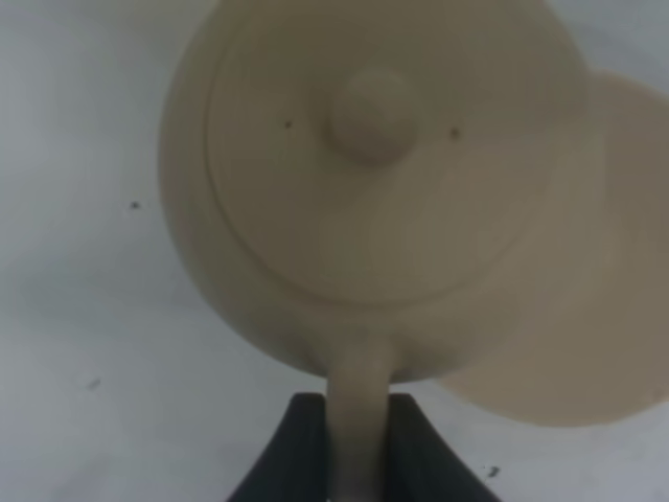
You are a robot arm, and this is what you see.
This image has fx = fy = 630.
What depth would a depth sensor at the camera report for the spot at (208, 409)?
22.8 centimeters

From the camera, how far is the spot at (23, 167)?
22.0 centimeters

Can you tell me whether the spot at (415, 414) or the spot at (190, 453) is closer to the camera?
the spot at (415, 414)

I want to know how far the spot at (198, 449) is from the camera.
23.2 centimeters

